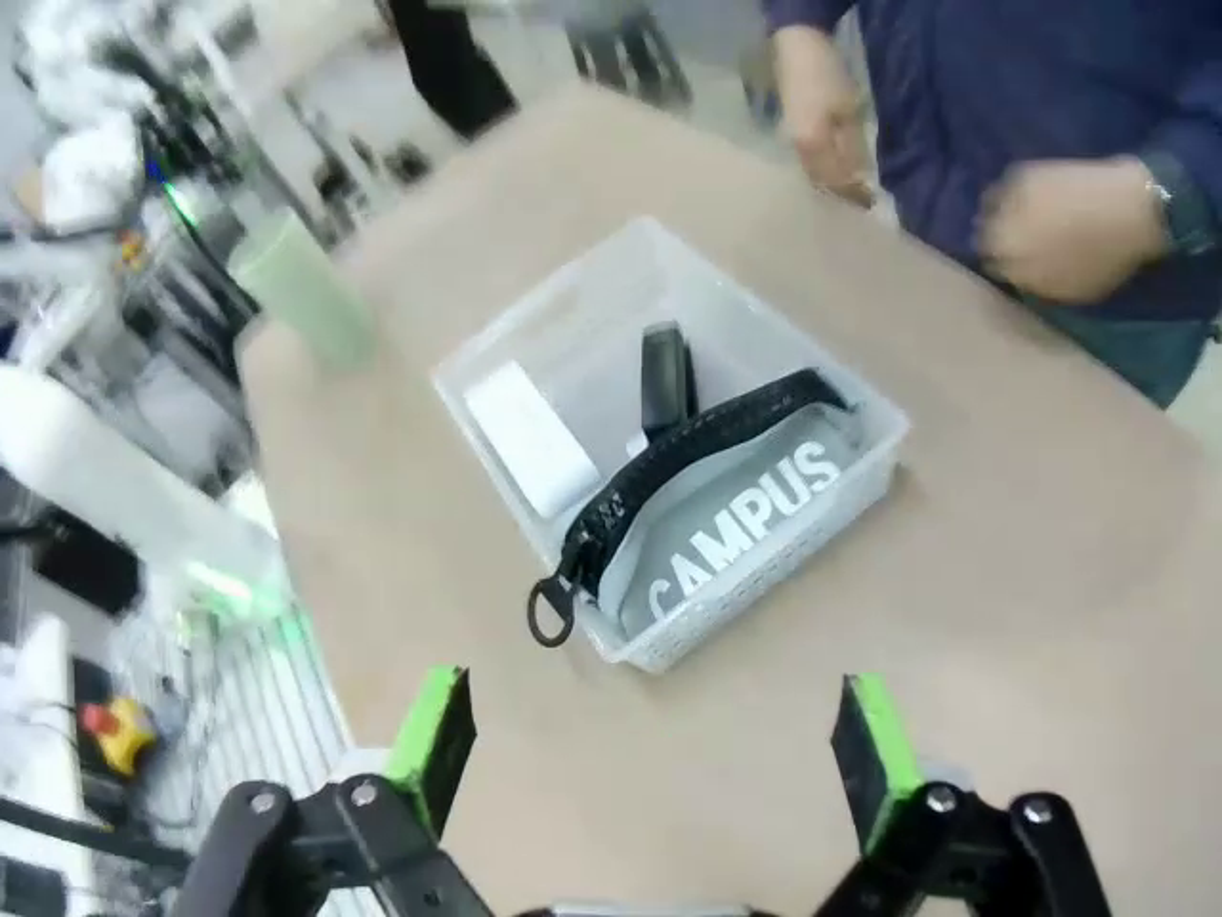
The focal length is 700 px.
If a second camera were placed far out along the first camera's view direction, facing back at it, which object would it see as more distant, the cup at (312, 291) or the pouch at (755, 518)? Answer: the pouch
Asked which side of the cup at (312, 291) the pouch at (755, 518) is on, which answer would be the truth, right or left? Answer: right
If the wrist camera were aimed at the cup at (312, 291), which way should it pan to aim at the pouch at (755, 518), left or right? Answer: right
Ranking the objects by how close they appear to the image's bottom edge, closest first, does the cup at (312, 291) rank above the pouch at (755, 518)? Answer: no
